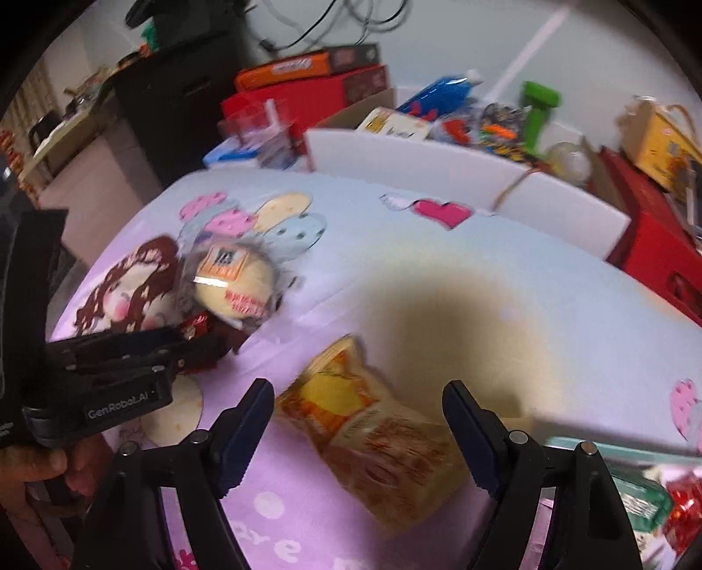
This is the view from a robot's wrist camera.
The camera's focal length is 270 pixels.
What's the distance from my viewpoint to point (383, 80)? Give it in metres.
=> roughly 0.419 metres
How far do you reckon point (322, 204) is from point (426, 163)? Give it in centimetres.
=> roughly 12.3 centimetres
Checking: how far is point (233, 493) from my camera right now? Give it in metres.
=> roughly 0.125 metres
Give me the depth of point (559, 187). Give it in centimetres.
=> roughly 19.6 centimetres
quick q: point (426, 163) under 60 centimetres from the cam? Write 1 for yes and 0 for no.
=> 1
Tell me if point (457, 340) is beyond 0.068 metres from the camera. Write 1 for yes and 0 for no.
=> 1
